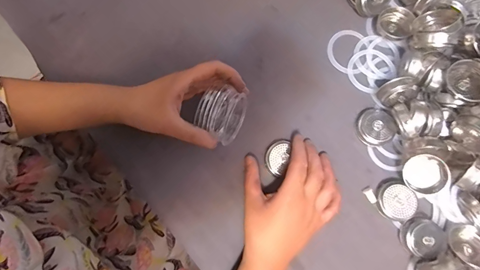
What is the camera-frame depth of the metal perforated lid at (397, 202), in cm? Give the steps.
Edges: (395, 177), (395, 221)
Actual size across the view ~ 5.0 cm
Apparent size = 221 - 177 = 44 px
Focal length ~ 320 px
Distance = focal length * actual size / apparent size = 320 * 5.0 / 44 = 36.4 cm
